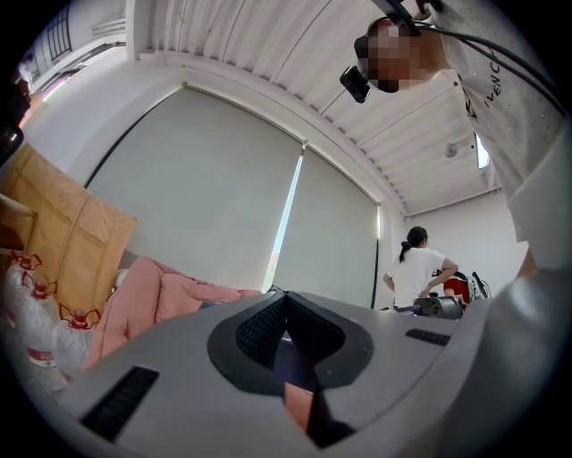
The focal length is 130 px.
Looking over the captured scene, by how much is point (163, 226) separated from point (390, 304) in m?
2.503

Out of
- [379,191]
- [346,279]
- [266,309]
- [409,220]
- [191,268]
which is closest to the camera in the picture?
[266,309]

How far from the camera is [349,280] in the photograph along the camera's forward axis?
135.7 cm

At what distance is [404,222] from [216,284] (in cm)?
342.0

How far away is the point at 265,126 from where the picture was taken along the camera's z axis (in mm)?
1286

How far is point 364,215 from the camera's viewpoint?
1.803 metres

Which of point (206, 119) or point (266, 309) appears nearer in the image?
point (266, 309)

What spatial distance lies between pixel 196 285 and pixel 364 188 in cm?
234.5

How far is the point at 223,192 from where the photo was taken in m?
0.927

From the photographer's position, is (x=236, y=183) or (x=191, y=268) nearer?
(x=191, y=268)

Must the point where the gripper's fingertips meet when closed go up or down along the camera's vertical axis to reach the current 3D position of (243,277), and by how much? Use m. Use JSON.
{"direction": "down", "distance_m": 0.292}

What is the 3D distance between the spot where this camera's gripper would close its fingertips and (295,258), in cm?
100.2

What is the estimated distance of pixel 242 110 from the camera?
119.3 cm

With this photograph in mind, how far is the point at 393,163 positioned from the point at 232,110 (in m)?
2.307

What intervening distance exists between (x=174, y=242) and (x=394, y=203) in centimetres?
314.0

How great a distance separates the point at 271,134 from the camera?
129.0cm

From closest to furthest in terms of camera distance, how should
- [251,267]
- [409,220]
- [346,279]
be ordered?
[251,267] → [346,279] → [409,220]

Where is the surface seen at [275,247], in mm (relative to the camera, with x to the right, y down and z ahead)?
(-68, 158, 1029)

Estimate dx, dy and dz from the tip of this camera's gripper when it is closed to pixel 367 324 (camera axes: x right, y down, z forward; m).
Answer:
(0.037, -0.001, -0.053)

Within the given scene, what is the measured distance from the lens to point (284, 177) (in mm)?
1233

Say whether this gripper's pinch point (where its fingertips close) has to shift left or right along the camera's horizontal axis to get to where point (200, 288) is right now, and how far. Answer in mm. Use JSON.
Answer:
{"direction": "left", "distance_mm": 351}

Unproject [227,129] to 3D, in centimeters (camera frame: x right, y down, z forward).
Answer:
(-53.8, -92.2, 105.6)

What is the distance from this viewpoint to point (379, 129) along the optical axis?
128.6 cm

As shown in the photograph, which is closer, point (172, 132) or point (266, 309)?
point (266, 309)

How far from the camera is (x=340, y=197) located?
158.9 centimetres

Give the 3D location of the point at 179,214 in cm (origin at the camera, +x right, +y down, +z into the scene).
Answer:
(-68.6, -8.2, 74.8)

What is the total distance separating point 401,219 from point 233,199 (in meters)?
3.082
